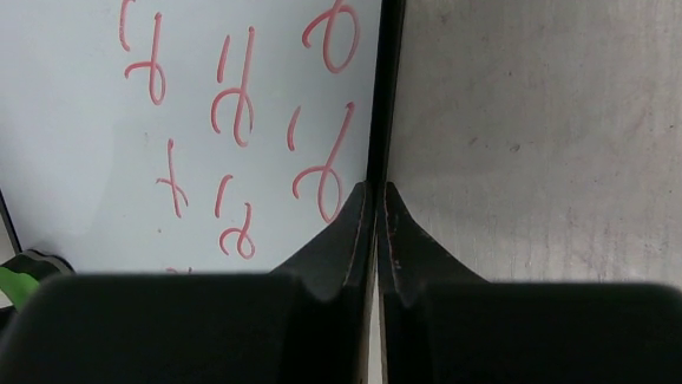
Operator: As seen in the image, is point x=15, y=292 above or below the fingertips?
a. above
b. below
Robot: b
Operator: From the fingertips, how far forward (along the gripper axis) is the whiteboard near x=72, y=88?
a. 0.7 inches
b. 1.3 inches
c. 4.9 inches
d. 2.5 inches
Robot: d
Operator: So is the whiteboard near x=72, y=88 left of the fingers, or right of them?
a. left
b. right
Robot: a
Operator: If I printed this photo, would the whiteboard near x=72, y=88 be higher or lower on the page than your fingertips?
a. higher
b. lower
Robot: a
